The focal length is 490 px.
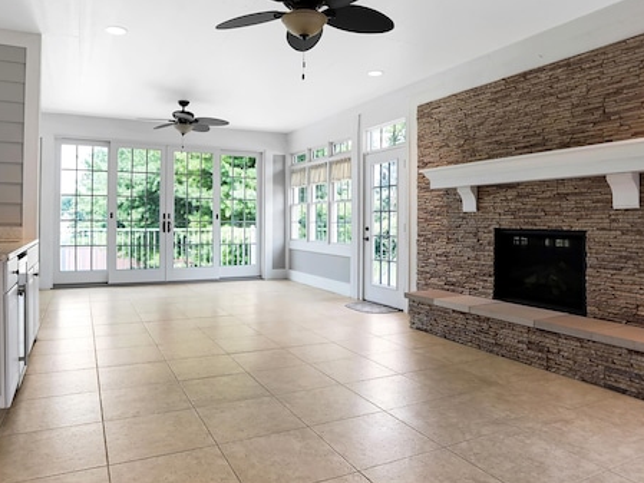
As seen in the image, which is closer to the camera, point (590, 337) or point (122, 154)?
point (590, 337)

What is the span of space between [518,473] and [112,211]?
752 cm

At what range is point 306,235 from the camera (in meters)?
8.94

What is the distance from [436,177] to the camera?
5183mm

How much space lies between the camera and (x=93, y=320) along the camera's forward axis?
5.54 metres

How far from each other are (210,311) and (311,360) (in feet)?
7.98

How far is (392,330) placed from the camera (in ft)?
17.3

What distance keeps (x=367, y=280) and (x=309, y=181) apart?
2462mm

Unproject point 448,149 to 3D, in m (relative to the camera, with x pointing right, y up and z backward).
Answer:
(1.41, 1.03, -5.46)

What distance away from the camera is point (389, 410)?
3.08 metres

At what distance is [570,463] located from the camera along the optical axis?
7.99 ft

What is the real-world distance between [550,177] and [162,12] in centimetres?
345

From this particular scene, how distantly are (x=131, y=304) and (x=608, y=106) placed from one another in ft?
19.2

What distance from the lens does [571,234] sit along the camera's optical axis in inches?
166

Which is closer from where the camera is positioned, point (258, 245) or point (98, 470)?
point (98, 470)

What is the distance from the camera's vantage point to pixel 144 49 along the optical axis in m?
4.74

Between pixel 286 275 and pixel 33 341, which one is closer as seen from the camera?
pixel 33 341

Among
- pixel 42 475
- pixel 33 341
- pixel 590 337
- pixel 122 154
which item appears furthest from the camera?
pixel 122 154

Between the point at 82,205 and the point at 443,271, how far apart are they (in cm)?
597

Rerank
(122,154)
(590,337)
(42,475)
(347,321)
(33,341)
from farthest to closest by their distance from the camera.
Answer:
(122,154) > (347,321) > (33,341) > (590,337) > (42,475)

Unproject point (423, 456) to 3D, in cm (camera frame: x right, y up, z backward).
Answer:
(50, -107, -249)

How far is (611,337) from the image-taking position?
3428 millimetres

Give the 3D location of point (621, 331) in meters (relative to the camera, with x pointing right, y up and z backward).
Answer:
(2.13, -0.64, -3.55)
